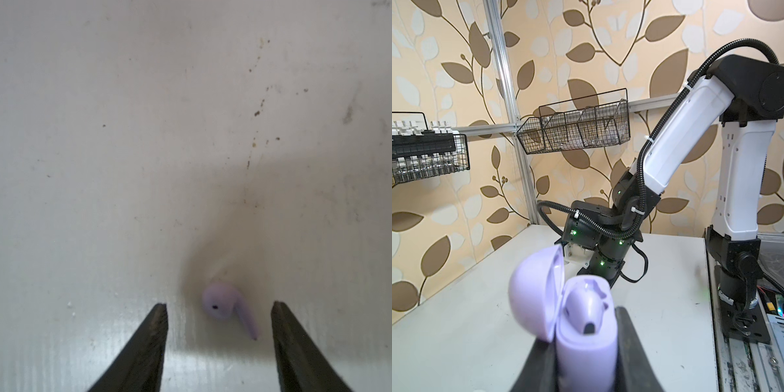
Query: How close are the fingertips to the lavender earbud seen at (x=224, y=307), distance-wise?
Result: 18 mm
